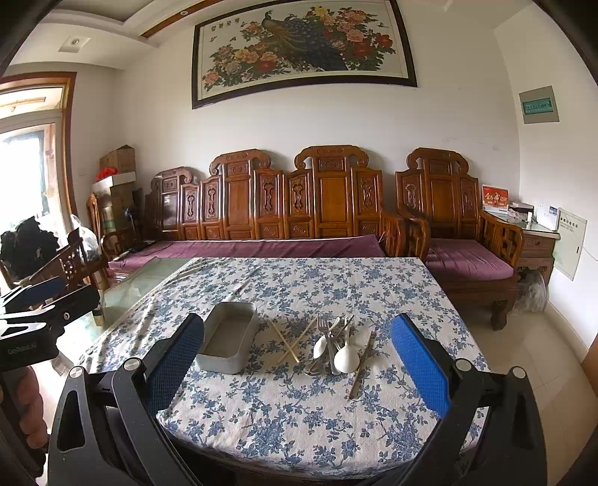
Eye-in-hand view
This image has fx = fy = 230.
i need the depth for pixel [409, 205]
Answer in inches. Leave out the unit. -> 57.3
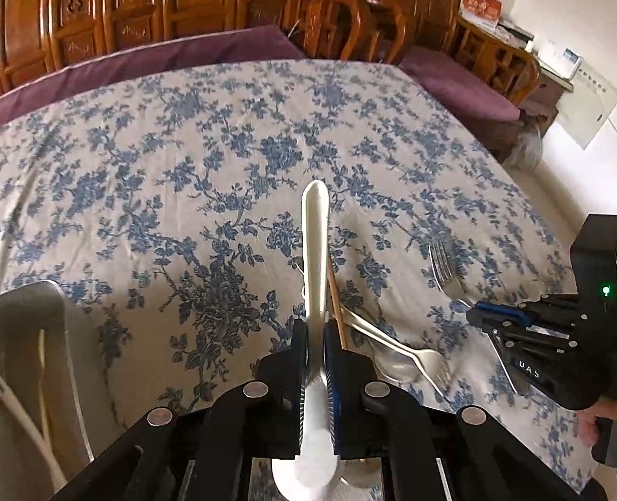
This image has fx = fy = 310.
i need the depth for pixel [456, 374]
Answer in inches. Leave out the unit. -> 9.0
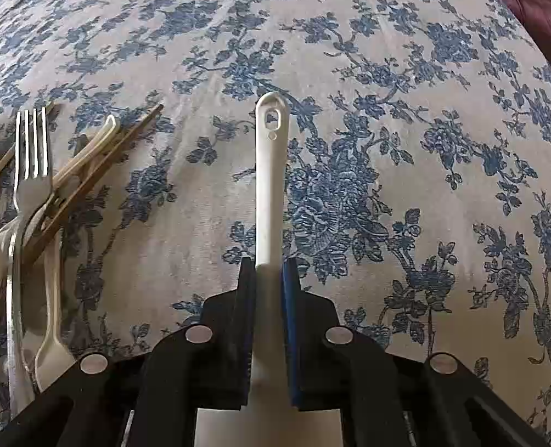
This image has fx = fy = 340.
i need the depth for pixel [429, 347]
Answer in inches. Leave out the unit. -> 5.1
